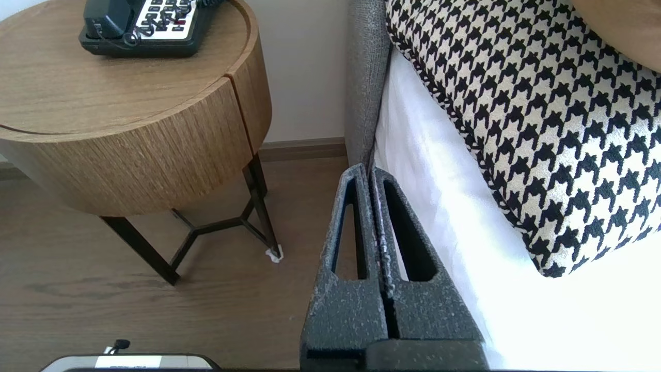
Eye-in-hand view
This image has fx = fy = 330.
Estimate, in the real 3D scene, the distance from pixel column 501, row 121 to pixel column 176, row 115.
Answer: 0.324 metres.
I want to know how far pixel column 468, row 257 is from pixel column 441, row 109.
Answer: 0.150 metres.
Which sits closer to the camera, pixel column 325, row 180 or pixel column 468, row 257, in this frame?
Answer: Pixel column 468, row 257.
How far does pixel column 398, row 156 lie from the point of view of this shot?
Answer: 0.416 metres.
